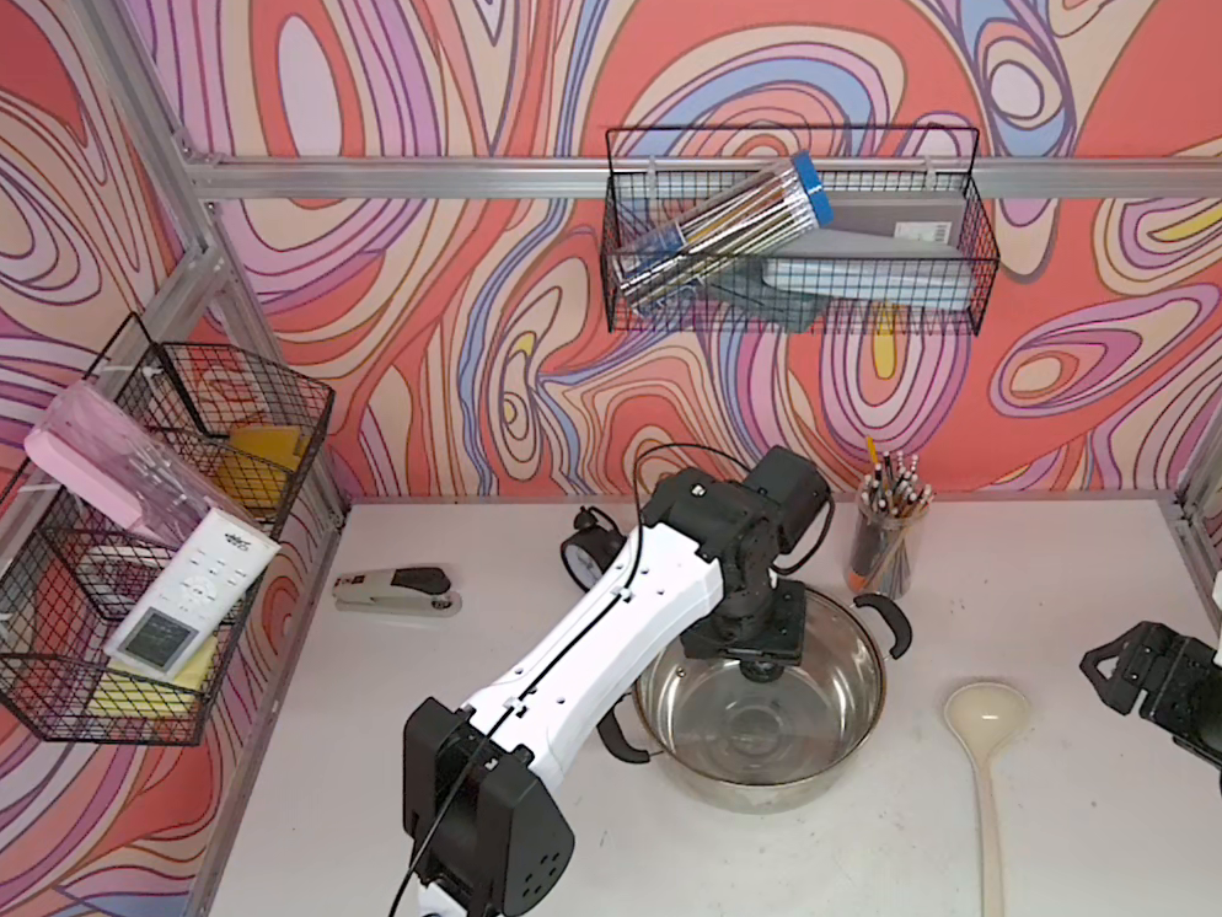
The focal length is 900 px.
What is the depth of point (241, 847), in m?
0.930
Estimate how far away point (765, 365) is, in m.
1.111
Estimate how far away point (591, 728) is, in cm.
55.2
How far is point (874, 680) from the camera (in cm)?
90.7
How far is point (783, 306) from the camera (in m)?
0.837
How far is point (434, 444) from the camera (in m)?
1.195
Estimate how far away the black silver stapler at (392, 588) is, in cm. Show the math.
Real span ≈ 15.5 cm
Edge pixels: (331, 588), (453, 588)
Span in pixels = 453 - 331 = 122 px
Distance from the camera = focal length * real span / span in pixels = 900 * 15.5 / 122 = 114.3 cm
